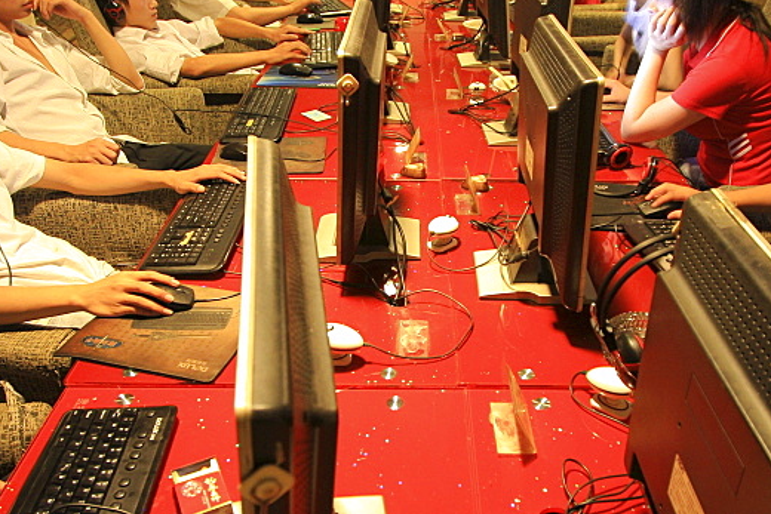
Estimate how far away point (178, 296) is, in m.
1.36
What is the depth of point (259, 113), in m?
2.27
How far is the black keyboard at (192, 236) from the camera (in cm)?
159.2
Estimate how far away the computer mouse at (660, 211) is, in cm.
171.6
